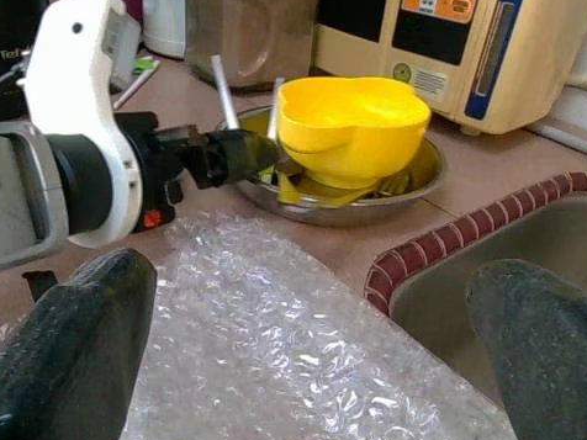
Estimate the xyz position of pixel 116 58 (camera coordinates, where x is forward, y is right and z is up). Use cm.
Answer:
(21.9, -7.9, 7.1)

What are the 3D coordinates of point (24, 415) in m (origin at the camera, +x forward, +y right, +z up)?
(0.053, -0.031, -0.022)

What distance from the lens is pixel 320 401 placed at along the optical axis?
0.526ft

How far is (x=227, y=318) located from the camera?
0.615 feet

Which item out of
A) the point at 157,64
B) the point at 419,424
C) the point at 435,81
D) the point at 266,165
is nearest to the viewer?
the point at 419,424

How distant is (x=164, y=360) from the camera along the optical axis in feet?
0.568

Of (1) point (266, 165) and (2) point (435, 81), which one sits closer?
(1) point (266, 165)

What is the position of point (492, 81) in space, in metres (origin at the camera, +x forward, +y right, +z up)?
(0.401, 0.155, 0.107)

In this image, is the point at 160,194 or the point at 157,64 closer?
the point at 160,194

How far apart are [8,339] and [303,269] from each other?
0.494 ft

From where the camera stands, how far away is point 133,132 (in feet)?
0.716

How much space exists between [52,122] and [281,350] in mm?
140

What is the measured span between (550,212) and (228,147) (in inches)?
11.14

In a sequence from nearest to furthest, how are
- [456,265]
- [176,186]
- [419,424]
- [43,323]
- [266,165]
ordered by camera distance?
[43,323], [419,424], [176,186], [266,165], [456,265]

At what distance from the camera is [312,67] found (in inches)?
21.15

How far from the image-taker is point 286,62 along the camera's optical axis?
501 mm

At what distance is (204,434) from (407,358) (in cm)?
7.4

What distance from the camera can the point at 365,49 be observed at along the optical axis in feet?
1.563

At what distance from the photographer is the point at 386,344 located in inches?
7.05

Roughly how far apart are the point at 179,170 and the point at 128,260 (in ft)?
0.489

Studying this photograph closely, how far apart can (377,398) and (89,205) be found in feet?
0.435

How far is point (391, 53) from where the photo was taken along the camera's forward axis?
456mm

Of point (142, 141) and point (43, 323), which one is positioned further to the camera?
point (142, 141)
